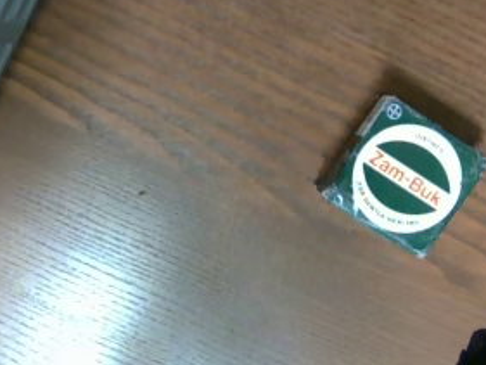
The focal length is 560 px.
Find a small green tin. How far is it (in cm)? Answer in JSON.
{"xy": [403, 179], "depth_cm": 28.6}
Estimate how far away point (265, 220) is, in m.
0.320
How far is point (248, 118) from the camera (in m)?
0.315
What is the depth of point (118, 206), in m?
0.325
